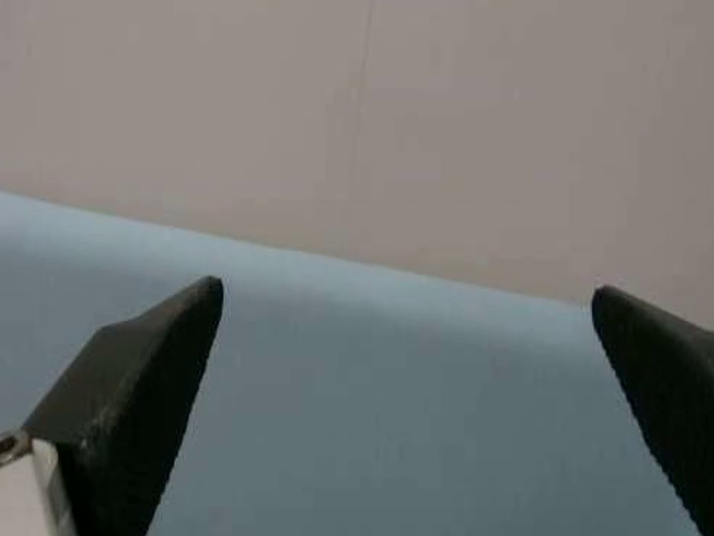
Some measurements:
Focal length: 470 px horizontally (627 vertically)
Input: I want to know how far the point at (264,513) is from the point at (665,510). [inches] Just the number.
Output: 23.5
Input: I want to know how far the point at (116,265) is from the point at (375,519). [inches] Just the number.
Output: 17.2
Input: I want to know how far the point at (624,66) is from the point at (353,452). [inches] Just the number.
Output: 23.6
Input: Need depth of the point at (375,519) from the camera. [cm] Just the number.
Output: 66.7
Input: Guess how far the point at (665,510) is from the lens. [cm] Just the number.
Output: 68.0
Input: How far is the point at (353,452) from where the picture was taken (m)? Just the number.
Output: 0.652
